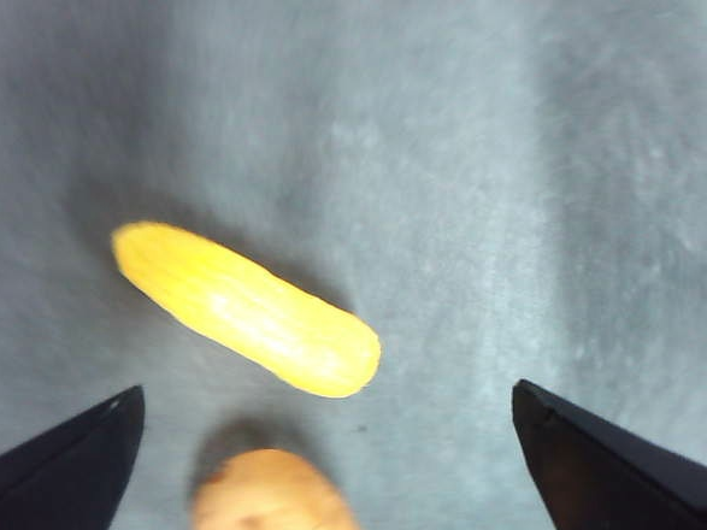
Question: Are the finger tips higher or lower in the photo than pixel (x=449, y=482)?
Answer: In the photo, the finger tips appear higher than pixel (x=449, y=482).

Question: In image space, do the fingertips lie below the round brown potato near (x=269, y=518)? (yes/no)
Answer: No.

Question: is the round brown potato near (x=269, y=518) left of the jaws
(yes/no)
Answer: Yes

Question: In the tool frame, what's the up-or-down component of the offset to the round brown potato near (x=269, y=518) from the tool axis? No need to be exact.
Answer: The TCP, moving up or down in the tool frame to center on the round brown potato near (x=269, y=518), needs to go 9 cm down.

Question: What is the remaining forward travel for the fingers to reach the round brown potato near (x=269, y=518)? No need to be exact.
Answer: The approach-axis offset between the TCP and the round brown potato near (x=269, y=518) is 6 cm.

